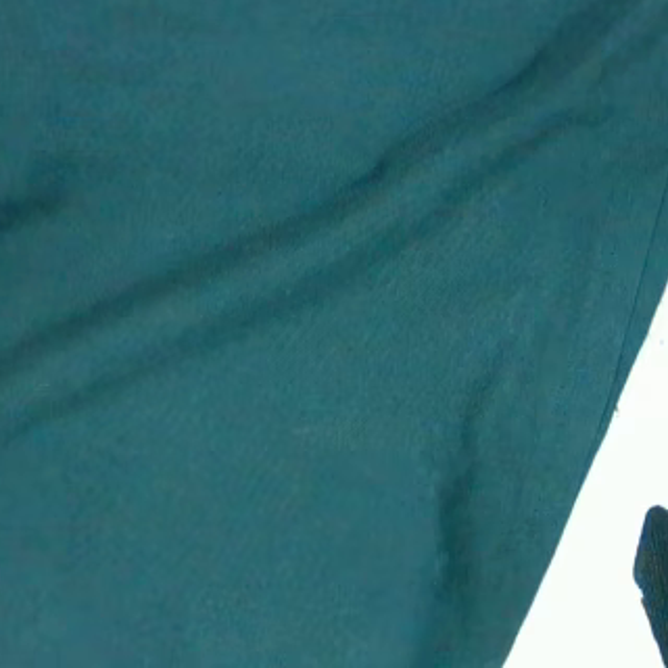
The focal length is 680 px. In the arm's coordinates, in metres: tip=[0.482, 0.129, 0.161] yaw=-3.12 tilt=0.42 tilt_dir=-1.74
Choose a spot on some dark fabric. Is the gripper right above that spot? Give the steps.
Dark fabric: at (182, 205)
Going straight down, the gripper lands at: (293, 376)
Error right in the image ≈ -0.042 m
Error up in the image ≈ 0.065 m
Image right, in the arm's axes = (cos(yaw), sin(yaw)) = (cos(-3.12), sin(-3.12)) = (-1.000, -0.022)
Image up, in the arm's axes = (-sin(yaw), cos(yaw)) = (0.022, -1.000)
Move = error right · image right + error up · image up = -0.042 · (-1.000, -0.022) + 0.065 · (0.022, -1.000) = (0.043, -0.064) m
Goal = tip + move = (0.482, 0.129) + (0.043, -0.064) = (0.525, 0.065) m
Distance to move = √(0.043² + (-0.064)²) = 0.077 m
Lined up (within 0.02 m)? 0.077 ≥ 0.02, so no
